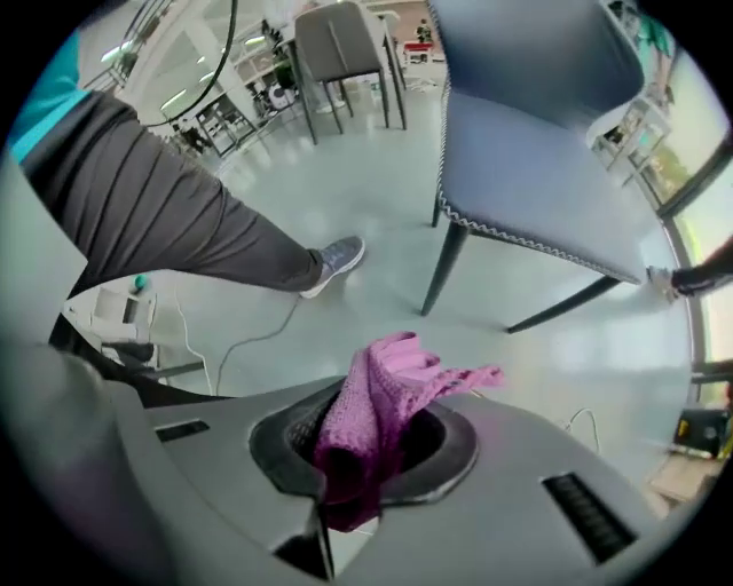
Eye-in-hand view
What distance separates the point at column 430, row 152 from the camera? I'd estimate 31 inches.
the depth at the point at column 318, row 323? It's about 24 inches away.
Looking at this photo, what's the depth of the point at column 509, row 388? The camera is 17 inches from the point at column 509, row 388.
